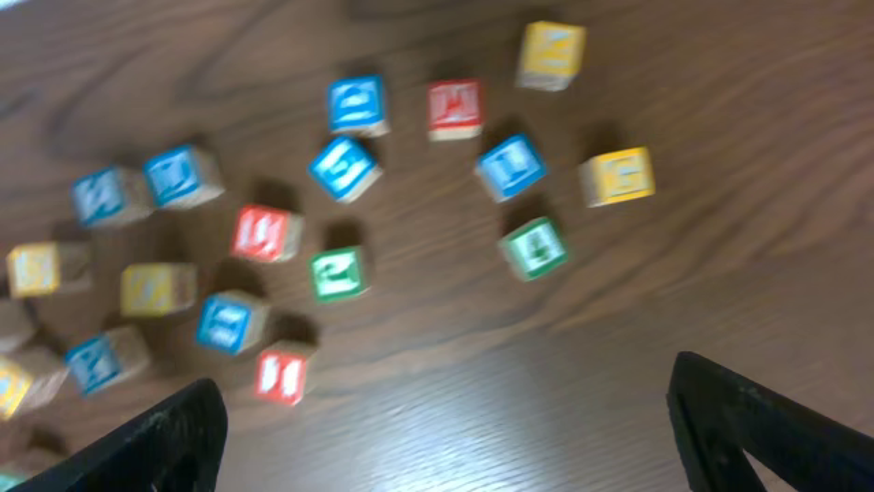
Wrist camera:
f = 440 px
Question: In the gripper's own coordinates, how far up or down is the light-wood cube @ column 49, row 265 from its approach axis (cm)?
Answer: 6.1cm down

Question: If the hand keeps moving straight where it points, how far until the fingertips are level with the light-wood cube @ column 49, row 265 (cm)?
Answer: 18.2cm

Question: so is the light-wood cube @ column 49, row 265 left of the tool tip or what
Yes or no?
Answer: Yes

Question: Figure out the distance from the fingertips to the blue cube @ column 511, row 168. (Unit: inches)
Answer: 7.9in

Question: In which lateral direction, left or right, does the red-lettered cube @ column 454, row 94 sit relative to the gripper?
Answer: Right

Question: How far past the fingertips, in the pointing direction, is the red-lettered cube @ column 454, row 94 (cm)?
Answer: 21.7cm

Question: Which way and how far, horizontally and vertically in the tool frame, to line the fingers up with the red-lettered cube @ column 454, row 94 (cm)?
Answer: 1.2cm to the right; 4.1cm up

